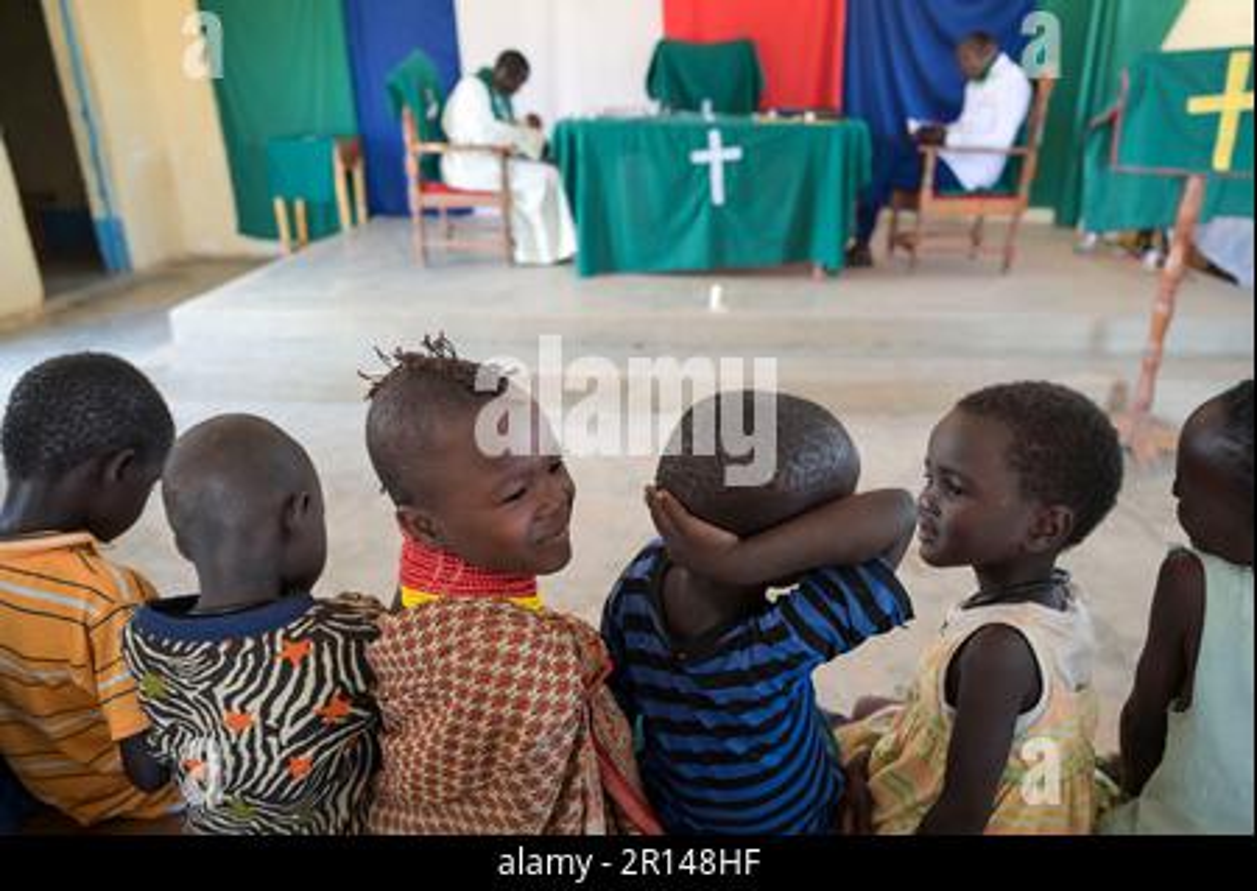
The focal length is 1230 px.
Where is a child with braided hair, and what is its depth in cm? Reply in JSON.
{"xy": [484, 621], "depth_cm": 122.8}
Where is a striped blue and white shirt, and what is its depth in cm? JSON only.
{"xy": [741, 696], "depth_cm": 131.6}
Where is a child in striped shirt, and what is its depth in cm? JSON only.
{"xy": [750, 638], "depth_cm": 128.9}
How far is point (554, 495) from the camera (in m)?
1.371
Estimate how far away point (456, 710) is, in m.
1.228
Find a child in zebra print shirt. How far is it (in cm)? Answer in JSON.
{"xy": [258, 646], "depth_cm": 133.3}
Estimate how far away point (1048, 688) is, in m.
1.314
